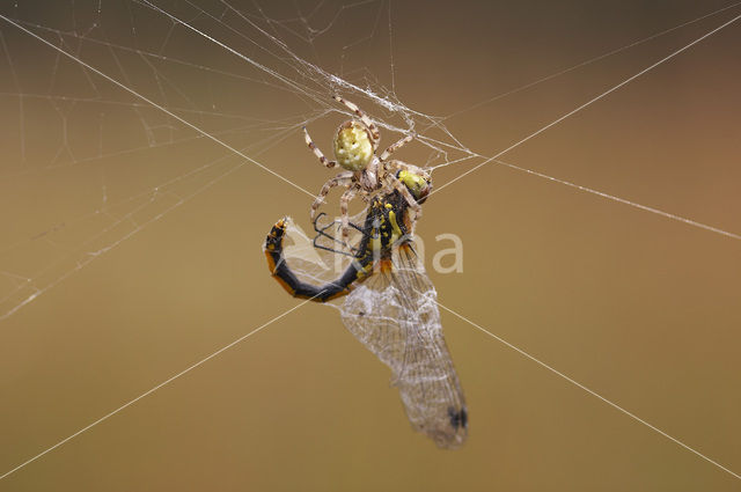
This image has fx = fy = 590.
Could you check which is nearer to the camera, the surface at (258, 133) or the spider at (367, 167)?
spider at (367, 167)
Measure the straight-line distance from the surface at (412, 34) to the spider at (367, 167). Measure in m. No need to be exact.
0.04
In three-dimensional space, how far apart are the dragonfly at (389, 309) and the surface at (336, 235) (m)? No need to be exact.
0.01
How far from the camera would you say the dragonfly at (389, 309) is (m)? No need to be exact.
0.07
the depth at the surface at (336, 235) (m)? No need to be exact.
0.07
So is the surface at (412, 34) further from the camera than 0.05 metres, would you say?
Yep
